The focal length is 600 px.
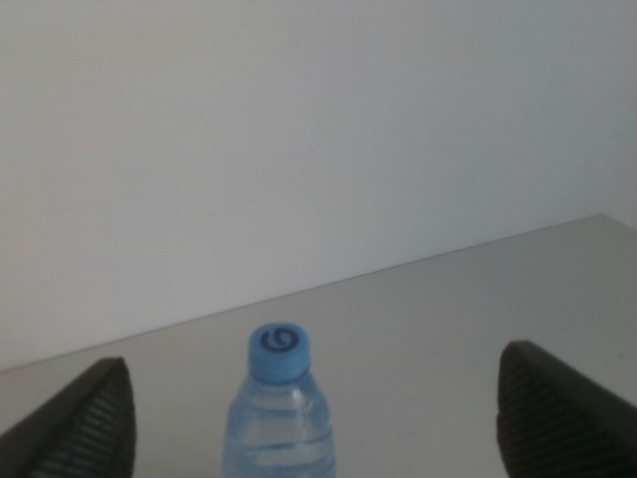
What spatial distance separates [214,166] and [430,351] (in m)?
0.256

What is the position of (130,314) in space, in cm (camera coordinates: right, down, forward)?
(-17.5, 7.0, 55.8)

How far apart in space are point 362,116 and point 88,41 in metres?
0.248

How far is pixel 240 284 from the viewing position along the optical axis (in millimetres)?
597

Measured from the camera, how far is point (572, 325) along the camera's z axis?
58.9 centimetres

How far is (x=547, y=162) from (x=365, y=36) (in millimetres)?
306

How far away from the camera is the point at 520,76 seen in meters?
0.620

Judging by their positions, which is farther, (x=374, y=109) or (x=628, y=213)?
(x=628, y=213)

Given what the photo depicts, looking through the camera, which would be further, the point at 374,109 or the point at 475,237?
the point at 475,237

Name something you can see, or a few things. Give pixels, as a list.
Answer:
- bottle (280, 412)

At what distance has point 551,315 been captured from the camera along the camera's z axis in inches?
23.79

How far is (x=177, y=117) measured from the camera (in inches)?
18.95

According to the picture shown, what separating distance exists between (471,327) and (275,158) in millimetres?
249

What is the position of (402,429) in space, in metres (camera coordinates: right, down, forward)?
(0.065, 0.148, 0.468)

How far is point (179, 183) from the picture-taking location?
0.513 meters

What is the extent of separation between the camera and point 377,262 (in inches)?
26.26

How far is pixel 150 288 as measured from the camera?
1.816 feet

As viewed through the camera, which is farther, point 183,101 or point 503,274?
point 503,274
